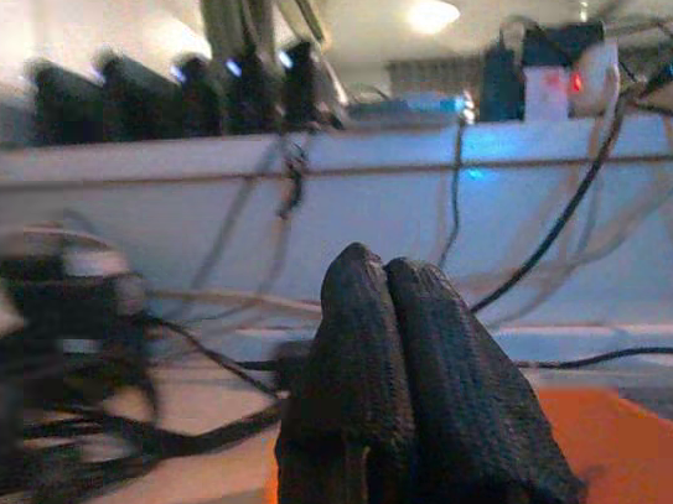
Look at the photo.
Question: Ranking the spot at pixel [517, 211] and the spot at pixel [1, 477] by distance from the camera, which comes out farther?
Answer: The spot at pixel [517, 211].

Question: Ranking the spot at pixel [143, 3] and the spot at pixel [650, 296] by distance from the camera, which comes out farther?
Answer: The spot at pixel [143, 3].

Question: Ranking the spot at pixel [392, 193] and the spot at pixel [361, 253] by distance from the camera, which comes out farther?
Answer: The spot at pixel [392, 193].

